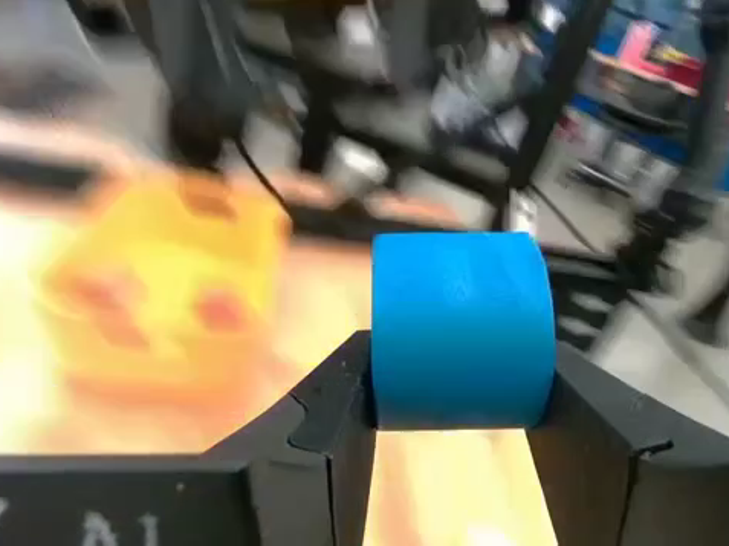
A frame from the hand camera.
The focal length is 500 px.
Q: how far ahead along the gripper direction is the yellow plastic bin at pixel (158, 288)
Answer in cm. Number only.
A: 30.1
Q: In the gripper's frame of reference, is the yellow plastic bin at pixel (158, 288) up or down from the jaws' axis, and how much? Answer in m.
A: down 0.101
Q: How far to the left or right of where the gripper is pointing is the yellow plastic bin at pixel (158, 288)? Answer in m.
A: left 0.219
